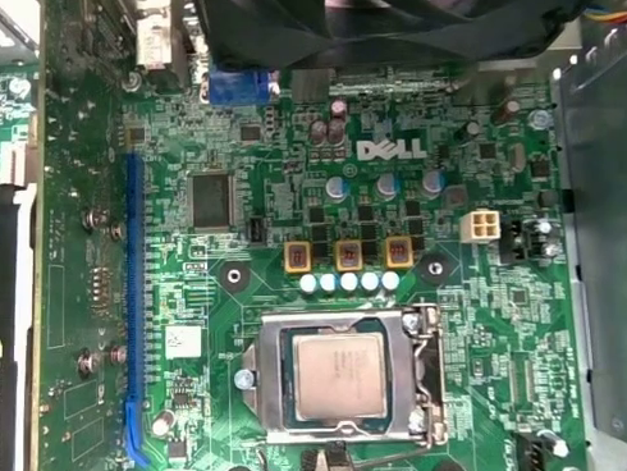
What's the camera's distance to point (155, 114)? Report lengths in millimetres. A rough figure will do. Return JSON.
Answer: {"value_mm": 196}
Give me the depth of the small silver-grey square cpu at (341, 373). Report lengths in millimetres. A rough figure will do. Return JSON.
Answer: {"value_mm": 181}
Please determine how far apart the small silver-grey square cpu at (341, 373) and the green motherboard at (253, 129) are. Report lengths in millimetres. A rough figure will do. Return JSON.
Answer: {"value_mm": 97}
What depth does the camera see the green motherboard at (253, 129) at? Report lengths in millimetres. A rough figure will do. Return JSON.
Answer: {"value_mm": 196}
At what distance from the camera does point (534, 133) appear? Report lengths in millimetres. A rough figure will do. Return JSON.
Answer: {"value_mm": 202}
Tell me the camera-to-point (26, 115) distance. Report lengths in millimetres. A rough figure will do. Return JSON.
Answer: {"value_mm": 195}
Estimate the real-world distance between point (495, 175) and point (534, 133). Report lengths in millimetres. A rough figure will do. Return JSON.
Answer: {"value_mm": 23}
